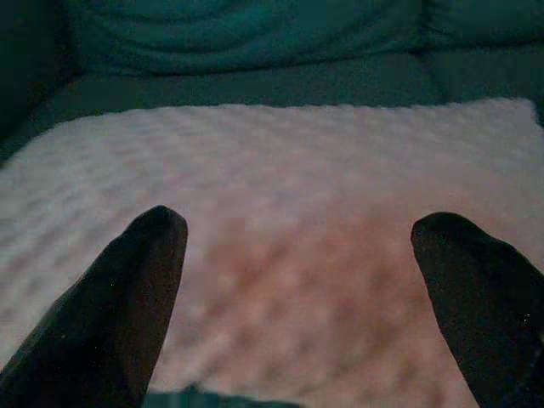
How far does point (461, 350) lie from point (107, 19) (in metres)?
0.515

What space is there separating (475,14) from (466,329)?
496mm

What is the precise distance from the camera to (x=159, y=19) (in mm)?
426

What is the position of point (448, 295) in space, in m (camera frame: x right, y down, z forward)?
(0.044, 0.024, 0.086)

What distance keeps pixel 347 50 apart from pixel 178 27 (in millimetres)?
217

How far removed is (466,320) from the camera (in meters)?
0.077

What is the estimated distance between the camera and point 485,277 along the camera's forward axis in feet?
0.230

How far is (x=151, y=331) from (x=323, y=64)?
1.452 ft

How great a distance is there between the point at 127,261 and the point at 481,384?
7.8 cm

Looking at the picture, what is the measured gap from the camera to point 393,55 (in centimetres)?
45.7

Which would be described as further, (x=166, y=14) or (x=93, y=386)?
(x=166, y=14)

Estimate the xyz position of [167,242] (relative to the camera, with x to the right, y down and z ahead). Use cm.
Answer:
(-2.7, 1.1, 8.8)

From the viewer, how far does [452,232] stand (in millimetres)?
86

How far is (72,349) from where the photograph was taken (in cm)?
5.3

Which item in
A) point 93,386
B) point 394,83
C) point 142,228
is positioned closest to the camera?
point 93,386

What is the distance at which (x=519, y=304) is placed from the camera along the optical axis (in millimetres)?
64

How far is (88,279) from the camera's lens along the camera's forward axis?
2.63 inches

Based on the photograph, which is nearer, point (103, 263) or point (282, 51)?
point (103, 263)

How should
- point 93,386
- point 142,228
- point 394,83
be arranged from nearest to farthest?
point 93,386, point 142,228, point 394,83

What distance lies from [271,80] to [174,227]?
0.382 meters

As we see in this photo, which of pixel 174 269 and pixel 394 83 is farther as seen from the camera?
pixel 394 83

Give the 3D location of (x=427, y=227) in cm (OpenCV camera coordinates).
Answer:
(4.4, 0.8, 9.8)

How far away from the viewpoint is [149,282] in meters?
0.074
